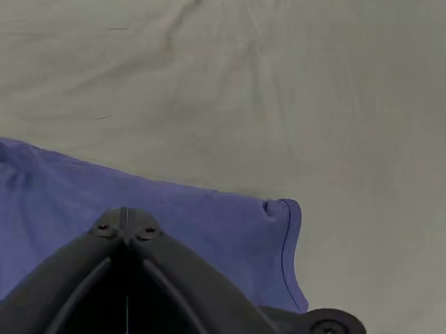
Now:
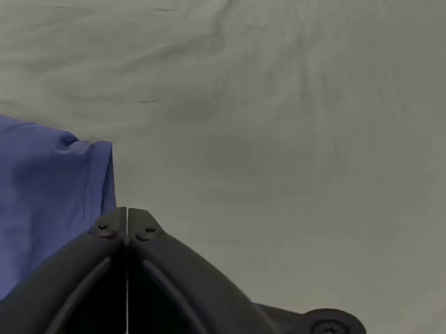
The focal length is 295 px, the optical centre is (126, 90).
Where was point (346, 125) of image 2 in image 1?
[301, 125]
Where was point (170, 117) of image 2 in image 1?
[121, 131]
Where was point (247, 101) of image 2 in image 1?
[197, 111]
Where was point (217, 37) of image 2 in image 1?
[169, 50]
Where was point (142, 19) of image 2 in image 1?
[97, 40]
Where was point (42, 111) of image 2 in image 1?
[4, 133]
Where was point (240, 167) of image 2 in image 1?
[191, 175]
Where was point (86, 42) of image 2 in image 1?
[44, 65]
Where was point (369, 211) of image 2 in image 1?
[330, 208]
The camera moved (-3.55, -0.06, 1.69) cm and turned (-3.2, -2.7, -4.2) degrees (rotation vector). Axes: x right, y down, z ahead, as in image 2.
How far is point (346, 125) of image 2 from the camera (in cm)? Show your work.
Same point in image 1: (301, 125)
Lens distortion: too large to triangulate
Depth ≈ 25.8 cm
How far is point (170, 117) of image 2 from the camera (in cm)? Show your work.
Same point in image 1: (121, 131)
Lens distortion: small
Corrected for the turn = (121, 131) rotated by (3.2, 2.7, 4.2) degrees = (133, 114)
Disparity in x = 133 - 170 = -37 px
Pixels from centre = 133 - 126 = 7 px
Depth = (focal length · move right - pixels from centre · move ahead) / disparity = (295 · (-3.55) - 7 · 1.69) / (-37) = (-1047.25 - 11.83) / (-37) = -1059.08 / (-37) = 28.6 cm
